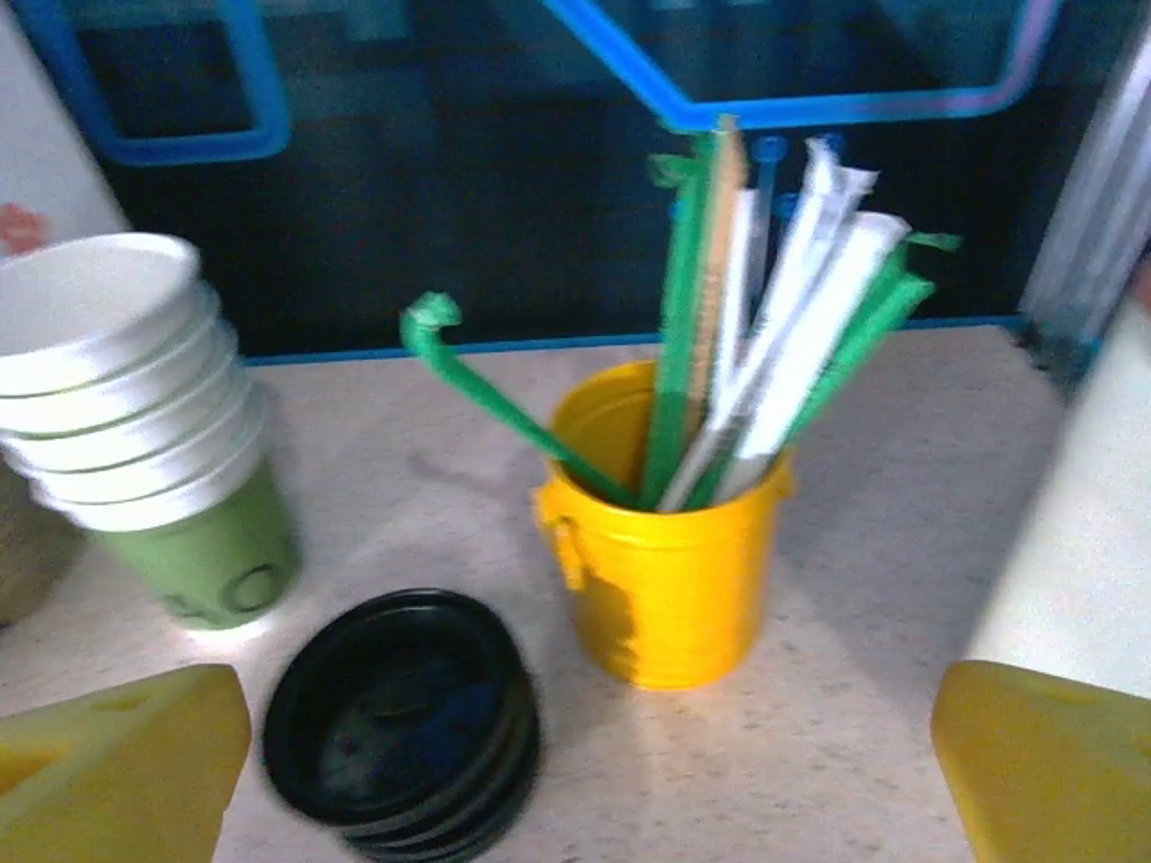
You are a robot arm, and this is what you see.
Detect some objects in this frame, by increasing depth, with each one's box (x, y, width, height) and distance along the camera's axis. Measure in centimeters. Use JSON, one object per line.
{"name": "green straw", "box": [401, 293, 236, 216], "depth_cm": 18.9}
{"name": "white cylindrical container", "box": [968, 264, 183, 434], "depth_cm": 20.2}
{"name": "black plastic lid", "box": [354, 708, 186, 144], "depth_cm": 22.8}
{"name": "green straw", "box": [685, 234, 275, 277], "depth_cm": 23.0}
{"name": "black plastic lid", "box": [347, 719, 194, 144], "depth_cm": 24.1}
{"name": "paper cup", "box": [0, 293, 221, 142], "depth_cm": 24.9}
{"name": "black plastic lid", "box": [263, 590, 271, 246], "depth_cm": 25.8}
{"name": "paper cup", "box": [0, 327, 246, 146], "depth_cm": 25.8}
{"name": "yellow bucket", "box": [536, 361, 257, 329], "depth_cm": 26.8}
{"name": "paper cup", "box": [13, 378, 250, 131], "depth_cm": 27.6}
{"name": "paper cup", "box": [0, 234, 200, 163], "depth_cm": 27.8}
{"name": "paper cup", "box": [32, 399, 234, 133], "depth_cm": 28.1}
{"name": "green straw", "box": [640, 135, 74, 376], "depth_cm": 30.3}
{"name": "paper cup", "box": [92, 462, 208, 167], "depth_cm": 31.3}

